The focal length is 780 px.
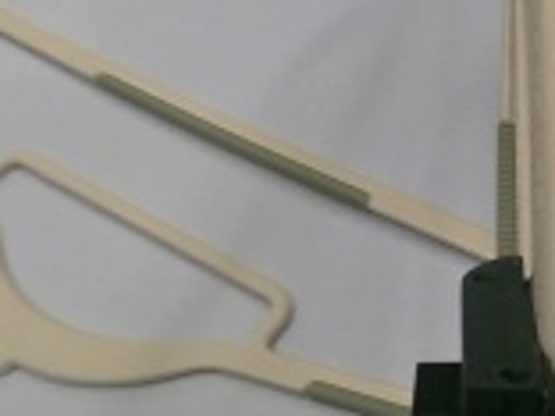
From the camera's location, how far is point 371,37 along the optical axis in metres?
0.362

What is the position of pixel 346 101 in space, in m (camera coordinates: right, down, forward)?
(0.031, -0.046, 0.340)

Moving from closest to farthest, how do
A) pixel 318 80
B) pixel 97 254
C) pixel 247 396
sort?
pixel 247 396 < pixel 97 254 < pixel 318 80

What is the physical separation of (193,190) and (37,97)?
3.93 inches

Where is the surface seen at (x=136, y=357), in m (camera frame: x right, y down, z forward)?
(-0.047, 0.052, 0.281)

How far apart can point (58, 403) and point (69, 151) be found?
0.118 metres

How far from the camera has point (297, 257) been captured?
294 mm

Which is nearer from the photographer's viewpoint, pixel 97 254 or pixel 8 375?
pixel 8 375

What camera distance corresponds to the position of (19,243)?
0.330m

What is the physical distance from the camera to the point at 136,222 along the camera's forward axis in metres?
0.321

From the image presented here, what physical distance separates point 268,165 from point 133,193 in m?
0.055

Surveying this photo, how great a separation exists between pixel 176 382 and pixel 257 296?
41 millimetres

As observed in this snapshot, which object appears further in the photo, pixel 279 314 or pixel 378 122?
pixel 378 122

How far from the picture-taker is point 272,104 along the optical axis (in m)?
0.348

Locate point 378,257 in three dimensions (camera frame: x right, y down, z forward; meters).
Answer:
(0.037, 0.018, 0.285)

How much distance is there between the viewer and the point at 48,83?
15.31 inches

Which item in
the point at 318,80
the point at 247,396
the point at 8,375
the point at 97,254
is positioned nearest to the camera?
the point at 247,396

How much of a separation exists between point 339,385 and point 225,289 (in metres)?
0.061

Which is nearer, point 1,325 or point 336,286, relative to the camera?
point 336,286

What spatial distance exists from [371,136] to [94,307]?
0.125m

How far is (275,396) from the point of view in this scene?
260 mm

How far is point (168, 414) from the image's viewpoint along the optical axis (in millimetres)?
266

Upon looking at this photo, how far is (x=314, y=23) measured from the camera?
37.7cm
